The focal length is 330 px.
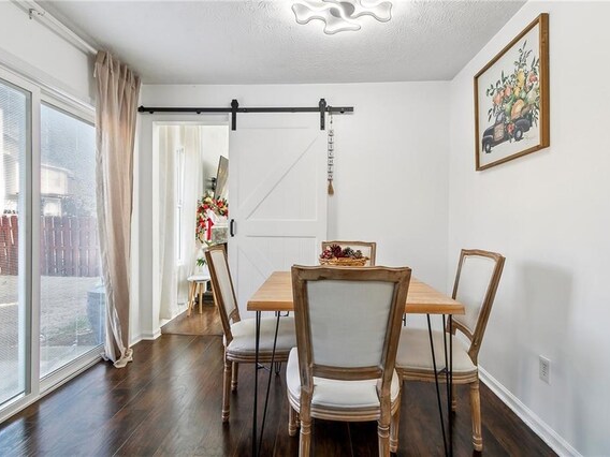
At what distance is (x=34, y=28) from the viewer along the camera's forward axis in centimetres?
204

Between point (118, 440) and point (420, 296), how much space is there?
5.53ft

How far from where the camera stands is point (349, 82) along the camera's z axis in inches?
120

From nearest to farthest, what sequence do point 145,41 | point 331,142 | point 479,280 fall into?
point 479,280 → point 145,41 → point 331,142

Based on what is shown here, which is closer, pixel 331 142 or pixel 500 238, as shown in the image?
pixel 500 238

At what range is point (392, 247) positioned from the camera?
308 centimetres

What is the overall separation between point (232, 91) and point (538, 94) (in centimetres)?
252

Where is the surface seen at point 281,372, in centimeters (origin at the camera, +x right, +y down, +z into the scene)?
(-17, 109, 247)

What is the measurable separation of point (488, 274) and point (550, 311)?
0.42m

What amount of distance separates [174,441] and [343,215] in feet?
7.02

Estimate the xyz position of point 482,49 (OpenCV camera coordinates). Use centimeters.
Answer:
(135, -135, 243)

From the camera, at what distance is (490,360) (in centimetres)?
227

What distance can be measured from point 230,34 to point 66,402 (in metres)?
2.62

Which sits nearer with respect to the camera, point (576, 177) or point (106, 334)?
point (576, 177)

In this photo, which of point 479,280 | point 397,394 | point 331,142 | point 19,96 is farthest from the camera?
point 331,142

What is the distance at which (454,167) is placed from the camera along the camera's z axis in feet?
9.57

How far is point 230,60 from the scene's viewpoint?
2.69m

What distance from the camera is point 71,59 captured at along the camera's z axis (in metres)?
2.35

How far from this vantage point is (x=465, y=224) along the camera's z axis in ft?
8.89

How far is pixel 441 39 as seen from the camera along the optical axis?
2307 mm

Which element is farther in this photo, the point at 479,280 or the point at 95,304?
the point at 95,304

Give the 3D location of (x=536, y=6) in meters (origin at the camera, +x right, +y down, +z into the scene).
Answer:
(1.31, -1.26, 1.81)

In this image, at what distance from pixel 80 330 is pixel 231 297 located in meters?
1.38
